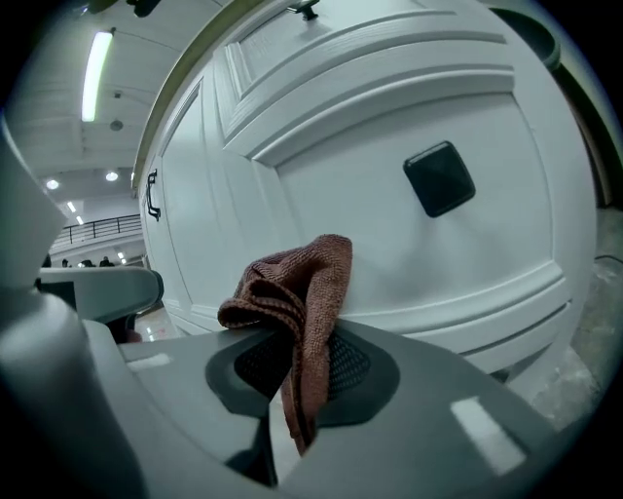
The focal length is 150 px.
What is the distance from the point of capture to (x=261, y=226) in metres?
0.113

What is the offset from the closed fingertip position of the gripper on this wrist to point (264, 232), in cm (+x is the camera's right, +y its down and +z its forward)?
(-3.0, -6.3, 0.6)

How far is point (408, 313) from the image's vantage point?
8.3 cm

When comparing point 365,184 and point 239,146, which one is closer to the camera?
point 365,184

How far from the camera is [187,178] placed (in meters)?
0.169

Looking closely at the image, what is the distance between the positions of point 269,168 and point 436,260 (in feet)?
0.423

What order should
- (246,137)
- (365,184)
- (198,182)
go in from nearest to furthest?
(365,184)
(246,137)
(198,182)

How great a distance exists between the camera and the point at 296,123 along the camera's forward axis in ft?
0.270

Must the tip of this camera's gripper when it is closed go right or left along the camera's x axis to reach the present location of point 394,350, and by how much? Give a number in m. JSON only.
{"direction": "right", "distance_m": 0.045}

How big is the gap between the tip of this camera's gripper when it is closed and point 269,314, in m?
0.039

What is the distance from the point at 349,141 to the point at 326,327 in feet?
0.366

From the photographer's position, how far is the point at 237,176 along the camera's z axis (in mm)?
114

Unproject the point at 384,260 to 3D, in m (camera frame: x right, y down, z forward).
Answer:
(0.046, 0.010, 0.085)

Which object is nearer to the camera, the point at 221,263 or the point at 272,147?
the point at 272,147

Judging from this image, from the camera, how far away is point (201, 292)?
206 mm

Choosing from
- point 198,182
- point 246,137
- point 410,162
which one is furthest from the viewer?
point 198,182

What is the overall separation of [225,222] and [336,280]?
0.393 ft

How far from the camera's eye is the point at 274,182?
10.2 centimetres

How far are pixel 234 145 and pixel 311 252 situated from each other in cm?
11.8

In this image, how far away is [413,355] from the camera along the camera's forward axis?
4.6 cm

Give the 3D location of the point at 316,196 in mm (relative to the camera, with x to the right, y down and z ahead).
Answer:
(4, -32, 94)

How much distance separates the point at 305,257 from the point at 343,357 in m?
0.061

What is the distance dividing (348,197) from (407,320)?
0.091m

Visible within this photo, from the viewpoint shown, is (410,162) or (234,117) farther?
(234,117)

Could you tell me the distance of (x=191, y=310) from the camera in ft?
0.804

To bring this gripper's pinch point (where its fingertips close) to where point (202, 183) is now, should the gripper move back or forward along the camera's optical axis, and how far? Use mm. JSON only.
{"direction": "forward", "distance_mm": 44}

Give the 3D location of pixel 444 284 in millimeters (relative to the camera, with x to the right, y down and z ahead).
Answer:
(83, 25, 71)
